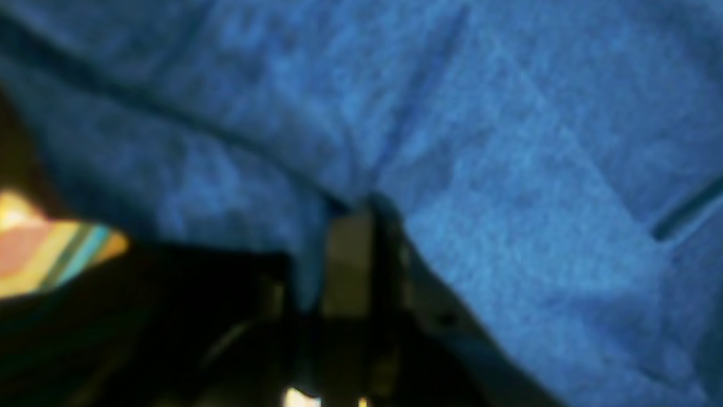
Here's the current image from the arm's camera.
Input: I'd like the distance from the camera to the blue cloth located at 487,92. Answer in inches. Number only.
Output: 5.8
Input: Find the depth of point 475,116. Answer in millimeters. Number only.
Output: 147
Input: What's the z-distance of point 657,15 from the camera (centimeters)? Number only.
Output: 22.3
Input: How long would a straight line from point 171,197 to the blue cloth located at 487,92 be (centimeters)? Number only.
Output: 8.8
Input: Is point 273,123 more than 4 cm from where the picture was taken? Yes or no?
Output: Yes.
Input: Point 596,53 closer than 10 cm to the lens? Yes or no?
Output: No.
